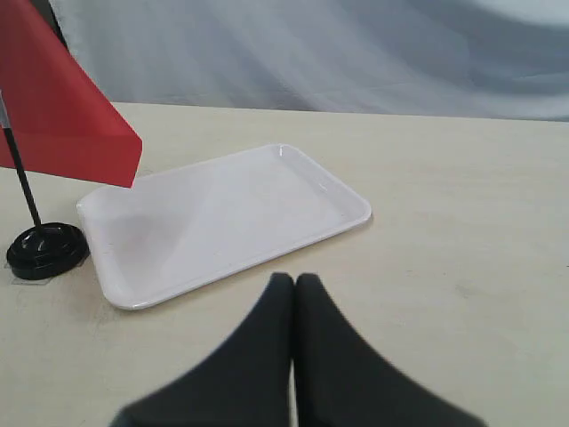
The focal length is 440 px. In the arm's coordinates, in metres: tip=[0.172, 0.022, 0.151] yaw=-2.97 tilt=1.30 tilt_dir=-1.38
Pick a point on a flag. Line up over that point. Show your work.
Flag: pixel (62, 115)
Where the gripper would land: below the image
Gap right in the image ≈ -0.172 m
Gap up in the image ≈ 0.232 m
Image right, in the arm's axes = (cos(yaw), sin(yaw)) = (cos(-2.97), sin(-2.97)) = (-0.985, -0.171)
Image up, in the arm's axes = (-sin(yaw), cos(yaw)) = (0.171, -0.985)
Move = gap right · image right + gap up · image up = -0.172 · (-0.985, -0.171) + 0.232 · (0.171, -0.985) = (0.209, -0.199) m
New position = tip + move = (0.172, 0.022) + (0.209, -0.199) = (0.381, -0.177) m
Length of the move = √(0.209² + (-0.199)²) = 0.289 m
Already lined up (within 0.02 m)? 0.289 ≥ 0.02, so no
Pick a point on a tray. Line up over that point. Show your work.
Tray: pixel (292, 205)
Where the gripper would land: below the image
Gap right in the image ≈ 0.004 m
Gap up in the image ≈ 0.295 m
Image right, in the arm's axes = (cos(yaw), sin(yaw)) = (cos(-2.97), sin(-2.97)) = (-0.985, -0.171)
Image up, in the arm's axes = (-sin(yaw), cos(yaw)) = (0.171, -0.985)
Move = gap right · image right + gap up · image up = 0.004 · (-0.985, -0.171) + 0.295 · (0.171, -0.985) = (0.047, -0.291) m
New position = tip + move = (0.172, 0.022) + (0.047, -0.291) = (0.219, -0.269) m
Length of the move = √(0.047² + (-0.291)²) = 0.295 m
Already lined up (within 0.02 m)? 0.295 ≥ 0.02, so no
